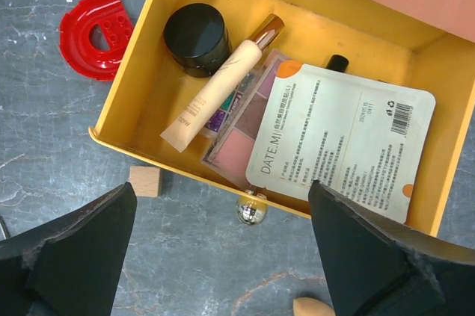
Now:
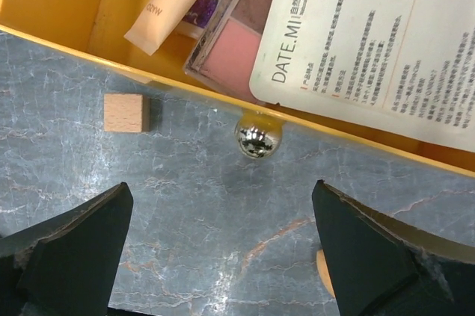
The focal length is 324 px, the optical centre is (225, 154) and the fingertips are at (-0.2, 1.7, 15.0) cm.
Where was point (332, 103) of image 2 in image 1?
[300, 189]
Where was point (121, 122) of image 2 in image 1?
[142, 189]
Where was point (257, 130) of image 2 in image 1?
[251, 206]
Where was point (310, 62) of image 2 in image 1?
[286, 161]
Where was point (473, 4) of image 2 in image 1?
[387, 132]
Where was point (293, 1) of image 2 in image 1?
[276, 121]
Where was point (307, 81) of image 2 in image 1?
[284, 173]
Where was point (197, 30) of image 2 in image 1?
[210, 132]
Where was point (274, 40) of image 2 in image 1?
[263, 145]
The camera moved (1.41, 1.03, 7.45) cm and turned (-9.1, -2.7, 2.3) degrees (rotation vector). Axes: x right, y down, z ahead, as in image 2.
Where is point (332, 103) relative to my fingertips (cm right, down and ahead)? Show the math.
Same point in image 1: (300, 189)
Lens distortion: small
Without the rotation = (300, 189) rotated by (9.1, 2.7, -2.3) degrees = (316, 134)
Disparity in y = 134 − 103 = 31 px
Pixels from centre = 134 − 154 = -20 px
Depth = (focal length × move down − pixels from centre × move ahead) ÷ disparity = (324 × 1.03 − (-20) × 7.45) ÷ 31 = (333.72 − (-149)) ÷ 31 = 482.72 ÷ 31 = 15.6 cm
Right of the camera = (x − centre x) × depth ÷ focal length = (332 − 225) × 15.6 ÷ 324 = 5.2 cm
Down from the camera = (y − centre y) × depth ÷ focal length = (103 − 154) × 15.6 ÷ 324 = -2.5 cm
From the fingertips = (right, down, depth) − fingertips = (5.2, -2.5, 15.6) − (-0.2, 1.7, 15.0) = (5.4, -4.2, 0.6) cm
Between the fingers? no
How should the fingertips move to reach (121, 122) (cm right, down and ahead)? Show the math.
Same point in image 1: (142, 189)
Lens distortion: small
Without the rotation = (142, 189) rotated by (9.1, 2.7, -2.3) degrees = (159, 140)
Disparity in x = 159 − 121 = 38 px
Pixels from centre = 159 − 225 = -66 px
Depth = (focal length × move right − pixels from centre × move ahead) ÷ disparity = (324 × 1.41 − (-66) × 7.45) ÷ 38 = (456.84 − (-491.7)) ÷ 38 = 948.54 ÷ 38 = 25.0 cm
Right of the camera = (x − centre x) × depth ÷ focal length = (121 − 225) × 25.0 ÷ 324 = -8.0 cm
Down from the camera = (y − centre y) × depth ÷ focal length = (122 − 154) × 25.0 ÷ 324 = -2.5 cm
From the fingertips = (right, down, depth) − fingertips = (-8.0, -2.5, 25.0) − (-0.2, 1.7, 15.0) = (-7.8, -4.2, 10.0) cm
Between the fingers? no
